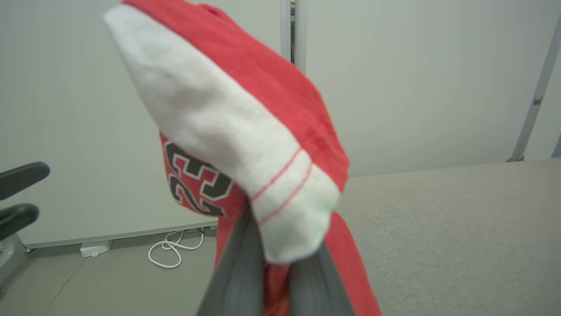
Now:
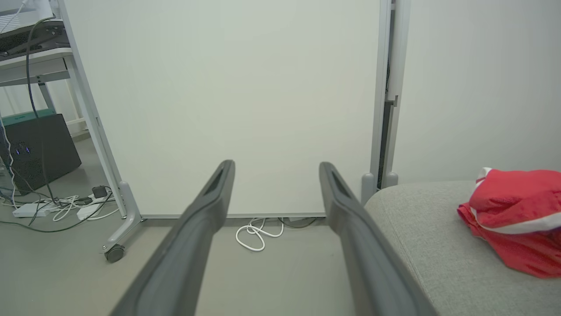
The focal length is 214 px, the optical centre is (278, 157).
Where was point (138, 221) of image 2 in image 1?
[21, 253]
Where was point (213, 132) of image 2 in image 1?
[109, 140]
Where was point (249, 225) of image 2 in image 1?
[164, 241]
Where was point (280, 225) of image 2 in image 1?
[200, 236]
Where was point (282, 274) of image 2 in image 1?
[199, 288]
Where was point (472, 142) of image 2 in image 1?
[365, 142]
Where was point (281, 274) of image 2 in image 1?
[198, 289]
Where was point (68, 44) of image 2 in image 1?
out of view
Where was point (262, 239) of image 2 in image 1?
[178, 254]
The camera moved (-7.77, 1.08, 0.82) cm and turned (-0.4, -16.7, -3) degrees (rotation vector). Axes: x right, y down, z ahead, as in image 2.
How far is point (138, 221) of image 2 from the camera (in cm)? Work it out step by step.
Match in image 1: (21, 253)
Lens distortion: too large to triangulate
Estimated depth: about 90.6 cm
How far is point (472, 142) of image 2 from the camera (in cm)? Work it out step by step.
Match in image 1: (365, 142)
Lens distortion: too large to triangulate
Estimated depth: about 66.6 cm
